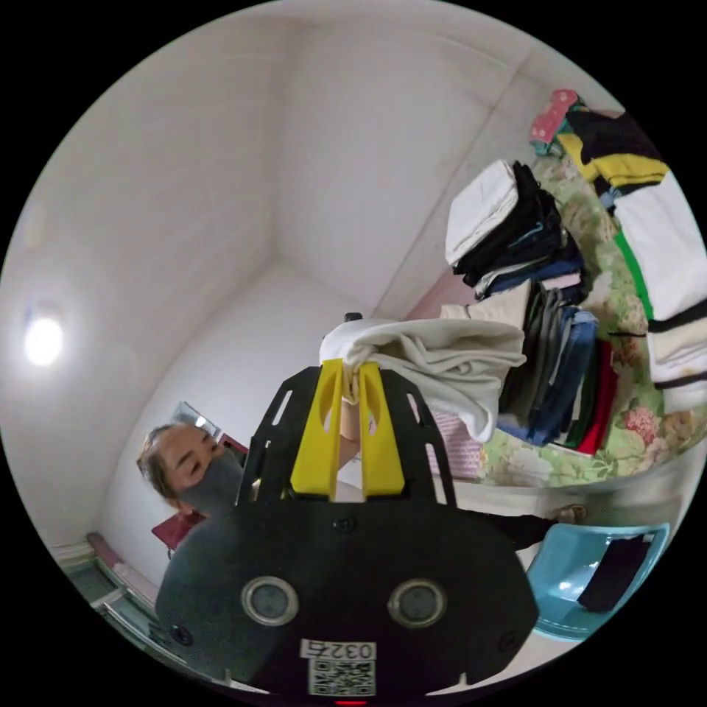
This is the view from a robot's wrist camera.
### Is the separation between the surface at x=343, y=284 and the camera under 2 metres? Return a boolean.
false

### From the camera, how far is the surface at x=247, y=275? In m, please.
Estimated at 2.23 metres.

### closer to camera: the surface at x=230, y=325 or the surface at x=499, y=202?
Pretty sure it's the surface at x=499, y=202.

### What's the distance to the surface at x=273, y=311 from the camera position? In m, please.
Somewhere near 2.29 metres.

